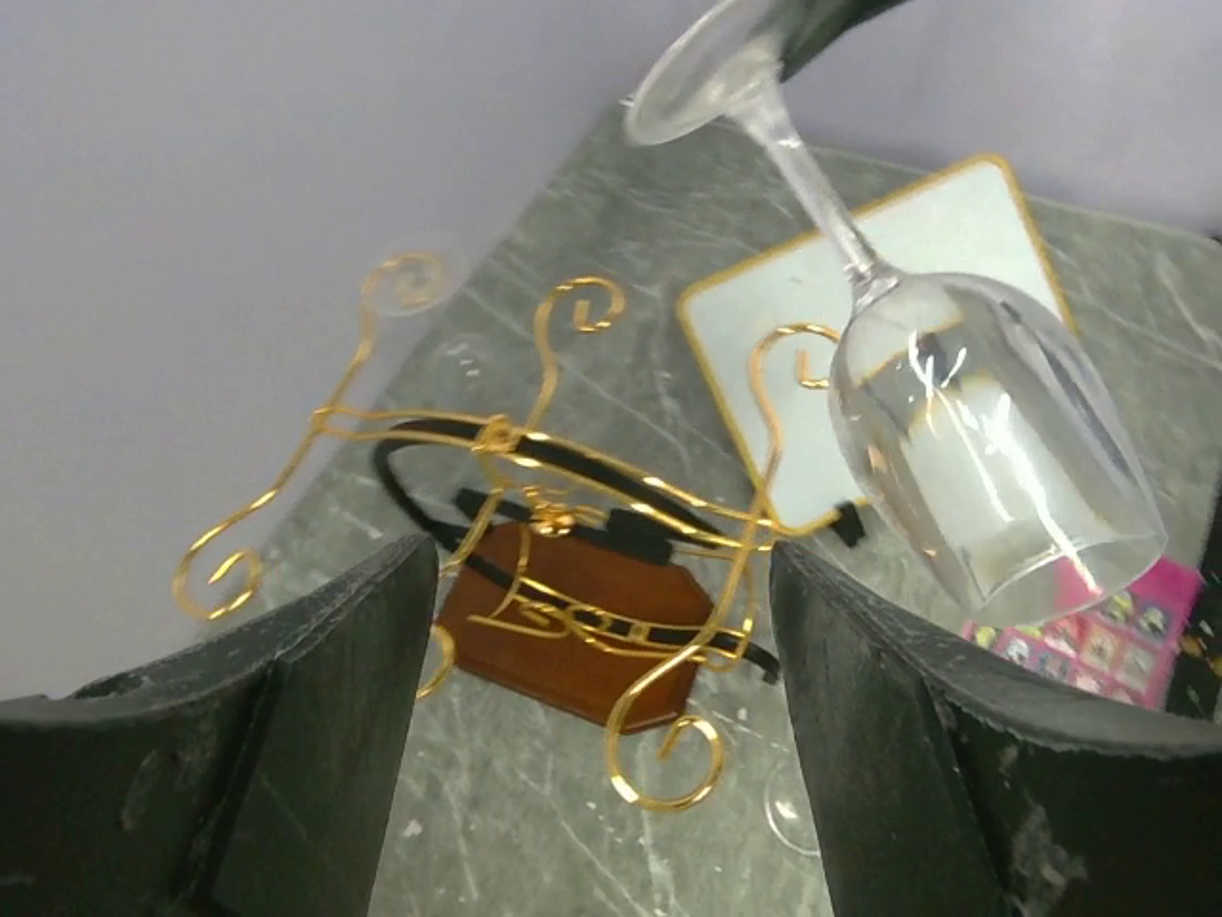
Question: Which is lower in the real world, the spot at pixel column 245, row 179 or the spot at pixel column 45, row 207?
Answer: the spot at pixel column 245, row 179

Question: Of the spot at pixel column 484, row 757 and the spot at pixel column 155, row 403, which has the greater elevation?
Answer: the spot at pixel column 155, row 403

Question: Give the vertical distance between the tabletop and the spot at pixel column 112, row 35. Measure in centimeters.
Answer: 37.7 cm

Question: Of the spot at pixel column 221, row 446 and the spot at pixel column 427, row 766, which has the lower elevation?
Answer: the spot at pixel column 427, row 766

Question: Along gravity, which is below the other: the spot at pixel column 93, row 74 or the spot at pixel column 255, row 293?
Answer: the spot at pixel column 255, row 293

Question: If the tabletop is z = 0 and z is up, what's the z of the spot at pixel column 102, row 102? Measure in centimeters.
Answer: 35.4 cm

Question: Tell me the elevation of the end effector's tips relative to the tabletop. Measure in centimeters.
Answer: 44.8 cm

